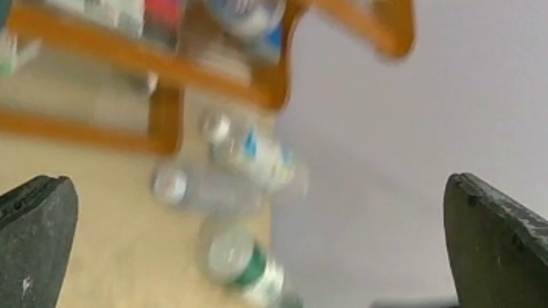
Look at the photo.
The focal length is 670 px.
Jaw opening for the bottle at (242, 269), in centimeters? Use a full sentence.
A gripper closing on the bottle at (242, 269) needs an opening of about 6.2 cm.
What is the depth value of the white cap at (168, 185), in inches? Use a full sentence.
The white cap at (168, 185) has a depth from the camera of 29.1 in.
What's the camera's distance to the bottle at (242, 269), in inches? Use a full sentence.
The bottle at (242, 269) lies at roughly 32.5 in from the camera.
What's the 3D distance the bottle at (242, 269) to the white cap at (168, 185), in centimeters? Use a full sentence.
The distance of the bottle at (242, 269) from the white cap at (168, 185) is about 16.3 cm.
